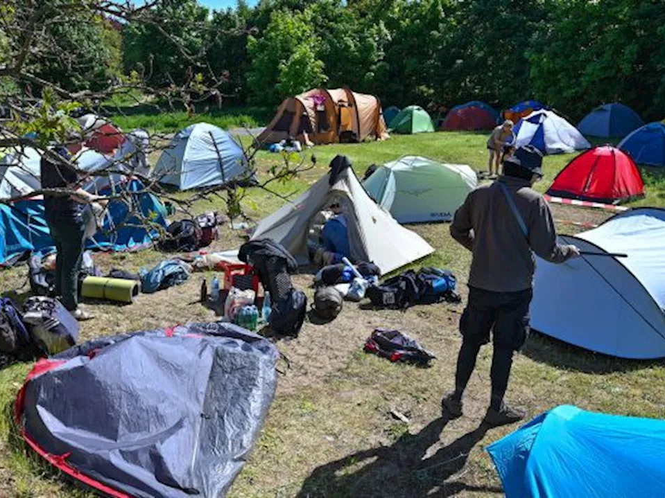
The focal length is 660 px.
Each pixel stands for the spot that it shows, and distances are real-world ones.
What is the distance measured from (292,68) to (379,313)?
20993 mm

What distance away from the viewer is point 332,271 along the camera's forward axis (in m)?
7.74

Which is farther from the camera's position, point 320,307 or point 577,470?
point 320,307

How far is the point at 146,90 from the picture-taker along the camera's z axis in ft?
10.2

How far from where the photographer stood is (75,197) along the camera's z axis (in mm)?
2902

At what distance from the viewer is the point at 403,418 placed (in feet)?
16.4

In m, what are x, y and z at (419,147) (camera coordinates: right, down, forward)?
(2.70, -3.18, 20.71)

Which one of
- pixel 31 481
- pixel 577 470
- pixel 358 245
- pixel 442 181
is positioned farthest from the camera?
pixel 442 181

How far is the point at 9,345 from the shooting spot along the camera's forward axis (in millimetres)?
5621

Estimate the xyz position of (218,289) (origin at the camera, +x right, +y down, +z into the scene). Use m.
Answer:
(-1.29, 0.46, 7.53)

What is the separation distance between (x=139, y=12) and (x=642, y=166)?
15550mm

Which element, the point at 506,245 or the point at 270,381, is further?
the point at 270,381

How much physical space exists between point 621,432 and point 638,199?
1046 centimetres

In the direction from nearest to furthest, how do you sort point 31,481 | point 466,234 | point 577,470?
point 577,470 < point 31,481 < point 466,234

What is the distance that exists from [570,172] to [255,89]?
18.5 metres

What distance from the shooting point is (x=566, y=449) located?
337cm

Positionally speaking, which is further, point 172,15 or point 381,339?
point 381,339

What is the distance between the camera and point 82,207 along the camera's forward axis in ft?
21.1

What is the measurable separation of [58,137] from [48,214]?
4474 mm

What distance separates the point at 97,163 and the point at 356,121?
1262 cm

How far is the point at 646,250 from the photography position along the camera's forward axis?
244 inches

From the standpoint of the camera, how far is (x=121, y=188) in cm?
309

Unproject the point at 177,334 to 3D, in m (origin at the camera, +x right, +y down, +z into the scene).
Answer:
(-1.24, 0.69, 5.32)
